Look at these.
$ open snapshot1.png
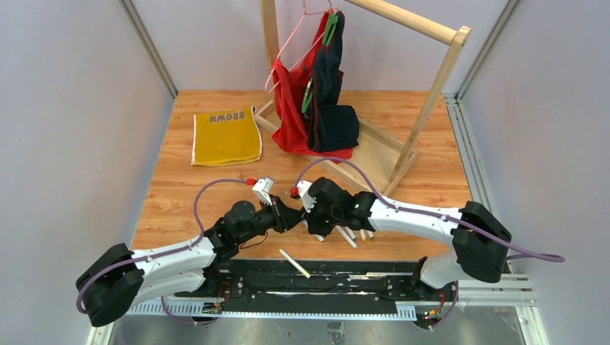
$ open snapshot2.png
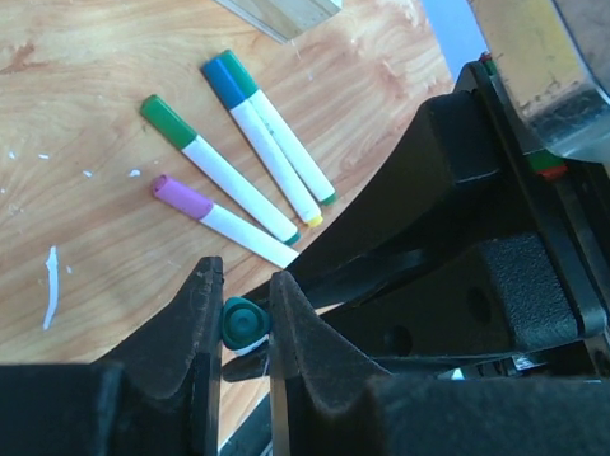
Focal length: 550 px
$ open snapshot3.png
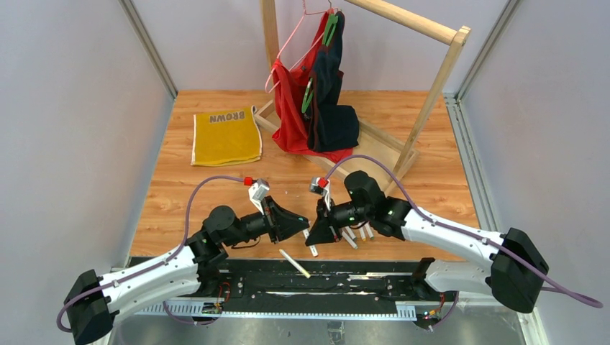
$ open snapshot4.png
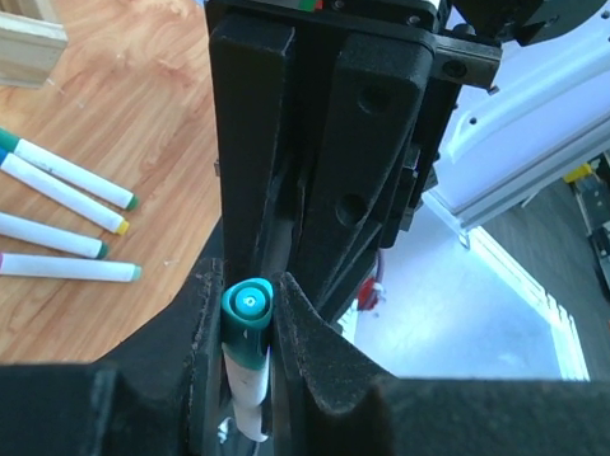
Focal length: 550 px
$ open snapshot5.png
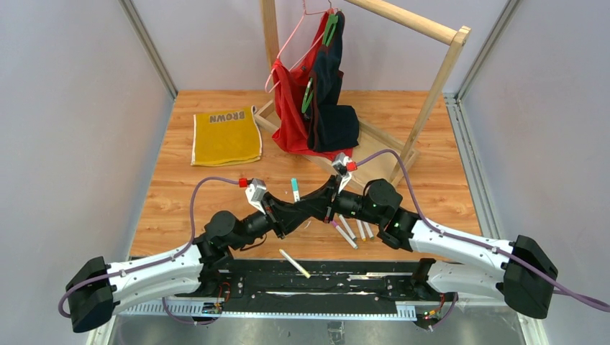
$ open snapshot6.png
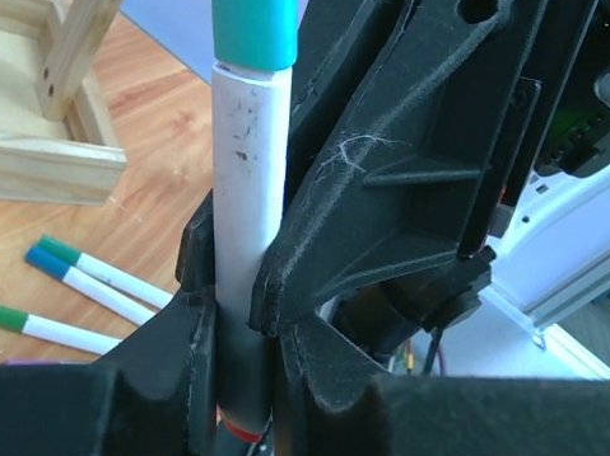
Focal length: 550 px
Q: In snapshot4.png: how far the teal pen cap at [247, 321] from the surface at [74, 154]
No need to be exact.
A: Around 32 cm.
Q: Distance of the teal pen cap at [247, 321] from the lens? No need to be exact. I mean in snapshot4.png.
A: Around 12 cm.
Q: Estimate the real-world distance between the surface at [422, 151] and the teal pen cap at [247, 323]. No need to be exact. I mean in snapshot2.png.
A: Around 5 cm.
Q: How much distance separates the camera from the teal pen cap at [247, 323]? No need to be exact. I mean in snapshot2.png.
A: Around 13 cm.
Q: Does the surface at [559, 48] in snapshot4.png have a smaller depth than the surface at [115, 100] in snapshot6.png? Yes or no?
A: Yes.
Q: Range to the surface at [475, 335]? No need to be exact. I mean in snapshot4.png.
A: Around 69 cm.
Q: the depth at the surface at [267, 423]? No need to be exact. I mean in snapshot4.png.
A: Around 17 cm.
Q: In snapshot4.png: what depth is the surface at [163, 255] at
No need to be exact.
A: Around 40 cm.
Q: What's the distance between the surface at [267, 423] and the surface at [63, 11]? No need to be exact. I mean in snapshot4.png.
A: Around 44 cm.
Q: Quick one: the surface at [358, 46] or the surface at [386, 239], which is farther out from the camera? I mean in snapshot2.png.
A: The surface at [358, 46].
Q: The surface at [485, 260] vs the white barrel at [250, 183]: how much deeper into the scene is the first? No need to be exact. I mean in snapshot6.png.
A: Around 35 cm.
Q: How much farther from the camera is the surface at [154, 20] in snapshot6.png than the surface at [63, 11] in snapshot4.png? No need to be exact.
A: 27 cm.
